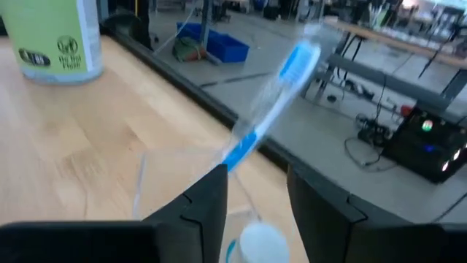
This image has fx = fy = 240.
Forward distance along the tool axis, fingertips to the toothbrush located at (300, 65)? 4.8 centimetres
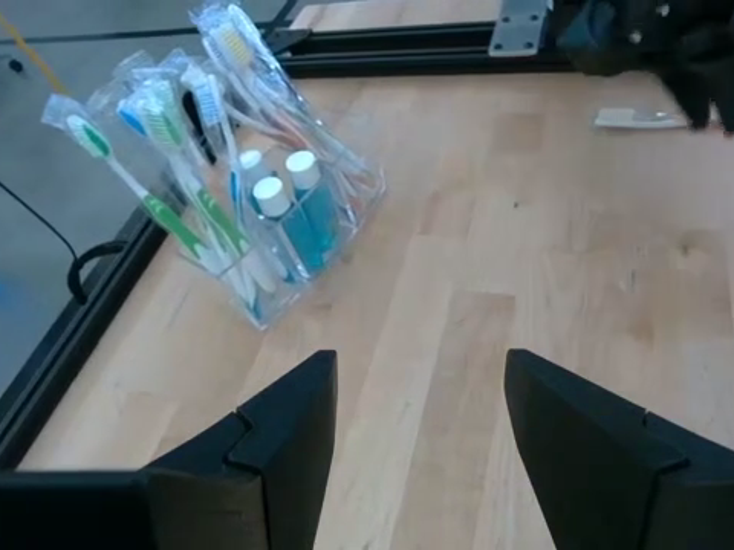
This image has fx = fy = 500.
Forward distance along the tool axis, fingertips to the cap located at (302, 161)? 27.9 centimetres
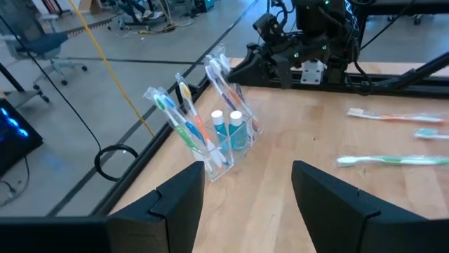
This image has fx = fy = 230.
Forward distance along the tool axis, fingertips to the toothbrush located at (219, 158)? 30.5 centimetres
